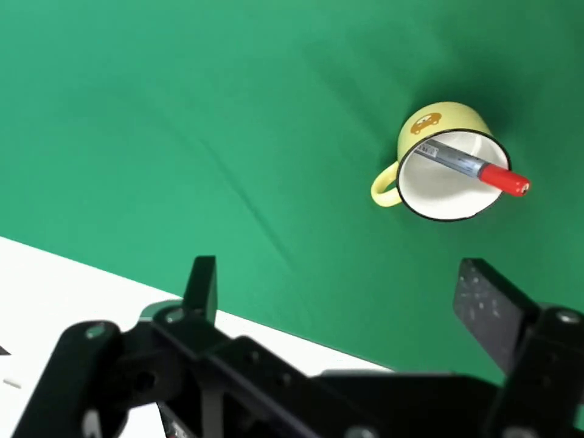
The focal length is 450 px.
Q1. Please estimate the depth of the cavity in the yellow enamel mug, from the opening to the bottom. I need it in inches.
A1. 3.2

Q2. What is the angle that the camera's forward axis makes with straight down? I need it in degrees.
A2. 36

